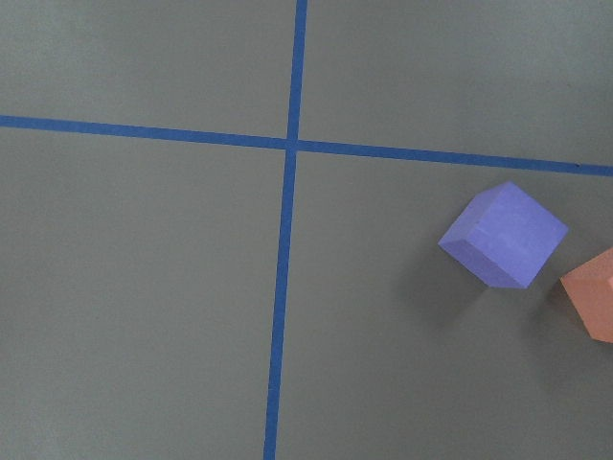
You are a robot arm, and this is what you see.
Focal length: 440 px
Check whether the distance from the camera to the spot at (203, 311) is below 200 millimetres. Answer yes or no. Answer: no
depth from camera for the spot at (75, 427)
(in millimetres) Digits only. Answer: 363
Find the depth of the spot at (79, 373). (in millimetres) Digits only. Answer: 367
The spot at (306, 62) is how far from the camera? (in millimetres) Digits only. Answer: 402
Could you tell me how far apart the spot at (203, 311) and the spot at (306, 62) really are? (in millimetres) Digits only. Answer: 239
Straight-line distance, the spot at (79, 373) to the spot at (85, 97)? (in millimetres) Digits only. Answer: 235
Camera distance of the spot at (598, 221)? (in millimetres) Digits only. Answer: 408
